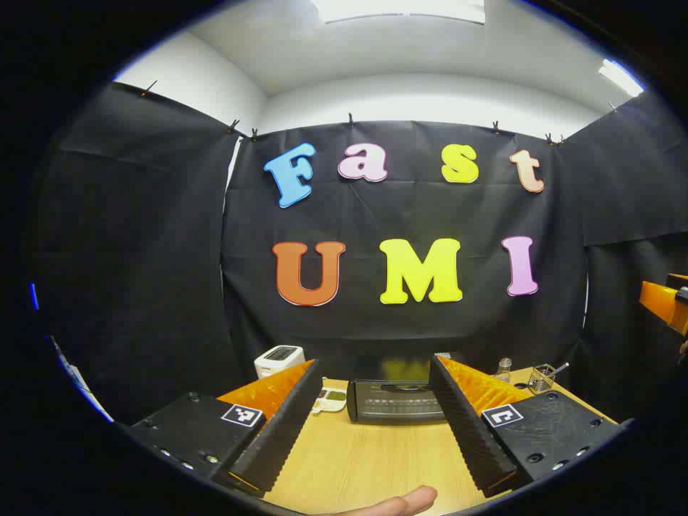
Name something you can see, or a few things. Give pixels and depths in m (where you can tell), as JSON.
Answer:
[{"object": "black electric oven", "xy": [396, 400], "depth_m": 0.486}, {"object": "white toaster", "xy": [279, 358], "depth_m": 0.706}, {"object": "wooden table", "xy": [368, 459]}]

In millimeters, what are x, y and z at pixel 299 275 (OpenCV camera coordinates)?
(-192, 83, 958)

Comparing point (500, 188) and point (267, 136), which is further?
point (267, 136)

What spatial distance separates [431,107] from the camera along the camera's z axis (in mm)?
1012

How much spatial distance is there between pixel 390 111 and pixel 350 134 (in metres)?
0.349

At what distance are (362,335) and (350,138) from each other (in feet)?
3.418

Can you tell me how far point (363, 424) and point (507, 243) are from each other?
3.147 feet

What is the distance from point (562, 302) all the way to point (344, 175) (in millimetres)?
1264

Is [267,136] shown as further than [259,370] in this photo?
Yes

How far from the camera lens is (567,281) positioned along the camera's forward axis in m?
0.697

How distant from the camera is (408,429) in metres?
0.455

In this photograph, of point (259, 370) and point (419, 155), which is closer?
point (259, 370)

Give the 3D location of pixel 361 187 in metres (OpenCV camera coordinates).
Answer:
(0.070, -0.352, 0.960)

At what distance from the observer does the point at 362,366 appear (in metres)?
0.867

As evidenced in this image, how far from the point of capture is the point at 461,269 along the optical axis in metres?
0.847

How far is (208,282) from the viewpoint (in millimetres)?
854

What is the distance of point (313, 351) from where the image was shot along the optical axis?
0.909 m

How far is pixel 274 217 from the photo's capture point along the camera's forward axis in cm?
100.2
